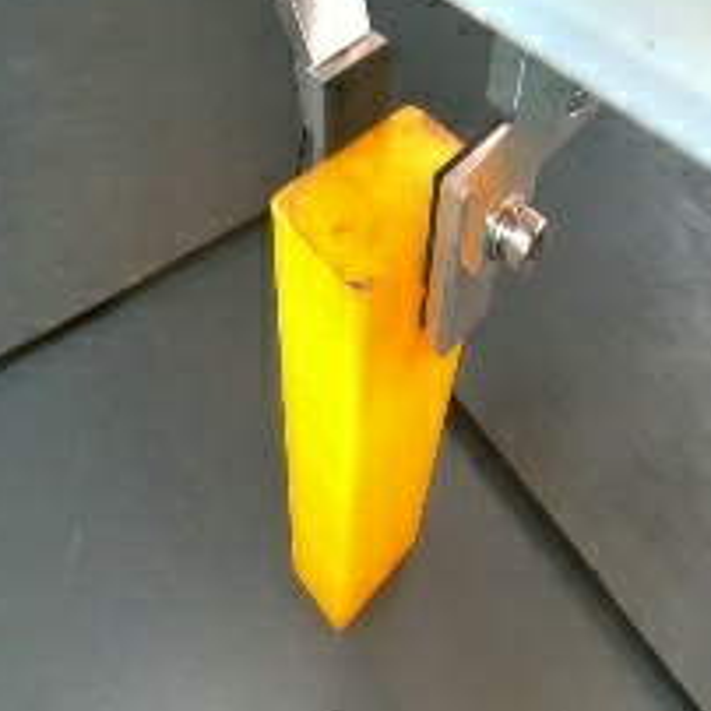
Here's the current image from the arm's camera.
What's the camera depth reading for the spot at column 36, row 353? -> The spot at column 36, row 353 sits about 11.2 inches away.
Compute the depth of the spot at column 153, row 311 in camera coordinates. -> 12.0 inches from the camera.
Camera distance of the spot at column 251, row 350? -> Looks like 11.7 inches.
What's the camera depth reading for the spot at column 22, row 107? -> Estimated at 10.8 inches.
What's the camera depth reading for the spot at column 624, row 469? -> About 9.2 inches.
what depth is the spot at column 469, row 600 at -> The depth is 9.4 inches.
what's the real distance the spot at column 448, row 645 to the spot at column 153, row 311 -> Roughly 7.9 inches in a straight line.
